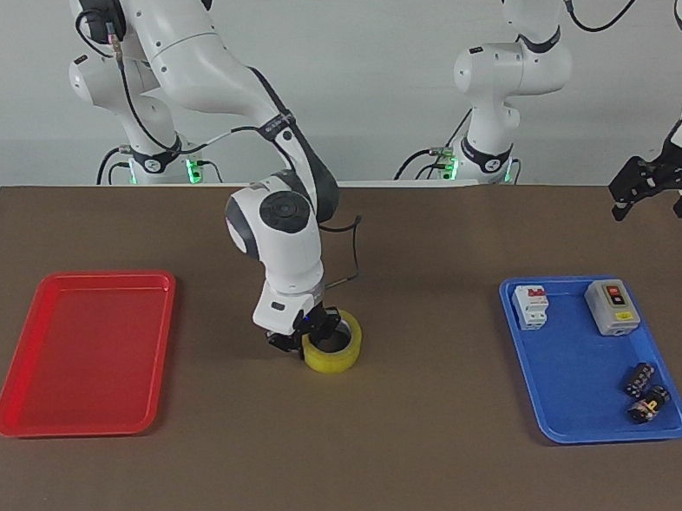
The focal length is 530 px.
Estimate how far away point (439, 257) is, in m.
1.132
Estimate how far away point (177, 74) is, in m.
0.736
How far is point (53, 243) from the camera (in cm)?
113.3
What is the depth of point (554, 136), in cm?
194.6
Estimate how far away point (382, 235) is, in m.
1.164
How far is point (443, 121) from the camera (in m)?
1.863
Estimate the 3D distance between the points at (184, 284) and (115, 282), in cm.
13.3
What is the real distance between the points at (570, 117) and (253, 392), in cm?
157.1
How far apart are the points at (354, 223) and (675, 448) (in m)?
0.732
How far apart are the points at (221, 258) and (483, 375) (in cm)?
57.2
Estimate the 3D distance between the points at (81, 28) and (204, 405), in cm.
62.6
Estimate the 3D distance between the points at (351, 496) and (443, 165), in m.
0.938
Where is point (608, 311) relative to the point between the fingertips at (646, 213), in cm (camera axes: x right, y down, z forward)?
7.2, 15.0, 23.8
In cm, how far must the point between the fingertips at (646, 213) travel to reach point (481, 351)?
36.7
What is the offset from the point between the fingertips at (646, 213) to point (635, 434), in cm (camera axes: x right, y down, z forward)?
6.0, 34.9, 13.0
